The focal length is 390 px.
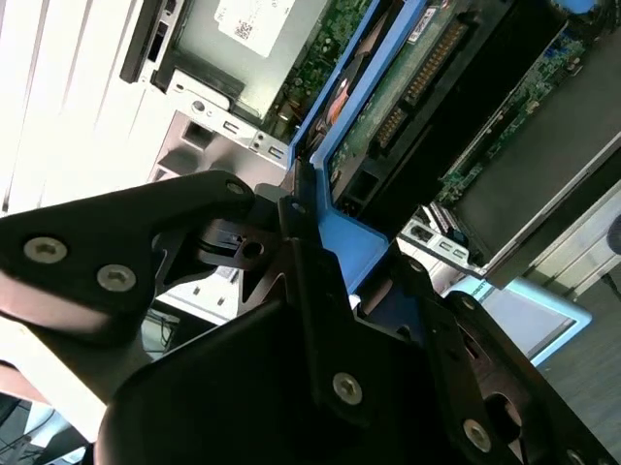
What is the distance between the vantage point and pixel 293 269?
8.8 centimetres

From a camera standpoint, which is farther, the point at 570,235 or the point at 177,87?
the point at 570,235

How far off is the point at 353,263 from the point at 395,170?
3.5 centimetres

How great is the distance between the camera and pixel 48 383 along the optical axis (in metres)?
0.07

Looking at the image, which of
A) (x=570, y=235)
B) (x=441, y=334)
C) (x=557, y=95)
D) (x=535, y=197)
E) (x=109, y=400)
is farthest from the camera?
(x=570, y=235)

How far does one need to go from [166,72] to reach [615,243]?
588mm

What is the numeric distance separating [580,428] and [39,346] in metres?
0.11

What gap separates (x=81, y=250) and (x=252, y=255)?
0.169 feet

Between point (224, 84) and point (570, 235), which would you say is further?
point (570, 235)

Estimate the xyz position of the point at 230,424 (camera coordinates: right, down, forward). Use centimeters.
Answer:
(-1.2, 2.9, 5.8)

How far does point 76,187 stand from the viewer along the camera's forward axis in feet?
1.63

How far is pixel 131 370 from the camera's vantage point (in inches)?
2.59

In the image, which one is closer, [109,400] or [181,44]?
[109,400]

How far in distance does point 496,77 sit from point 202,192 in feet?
0.28

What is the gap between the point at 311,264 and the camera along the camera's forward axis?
0.09 metres

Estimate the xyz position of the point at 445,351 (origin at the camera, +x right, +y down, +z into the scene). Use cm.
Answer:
(3.1, 2.8, 8.7)

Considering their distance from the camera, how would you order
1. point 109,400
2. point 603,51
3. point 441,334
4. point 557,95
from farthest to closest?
point 557,95 → point 603,51 → point 441,334 → point 109,400

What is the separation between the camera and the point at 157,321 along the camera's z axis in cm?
145.6

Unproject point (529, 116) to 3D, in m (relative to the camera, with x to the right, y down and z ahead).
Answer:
(0.245, -0.127, 0.424)

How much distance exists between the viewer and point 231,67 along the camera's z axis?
27.5 cm

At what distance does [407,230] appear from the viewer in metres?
0.32

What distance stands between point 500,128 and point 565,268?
0.26 m

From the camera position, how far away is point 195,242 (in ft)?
0.34
